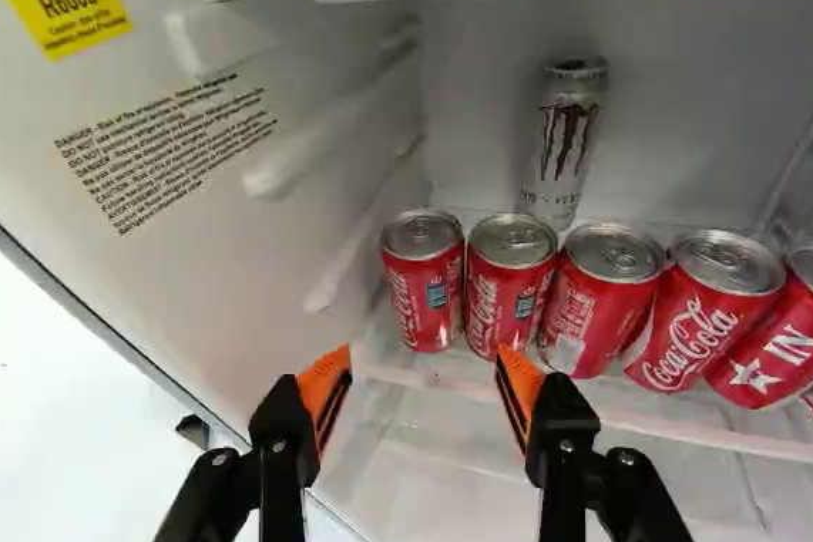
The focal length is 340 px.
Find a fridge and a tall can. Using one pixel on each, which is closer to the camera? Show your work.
Fridge: pixel (192, 158), depth ≈ 12.9 cm
Tall can: pixel (724, 282), depth ≈ 17.6 cm
Compare the depths: 12.9 < 17.6
Answer: fridge
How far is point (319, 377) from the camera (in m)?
0.157
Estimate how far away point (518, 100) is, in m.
0.346
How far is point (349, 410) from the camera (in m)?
0.310
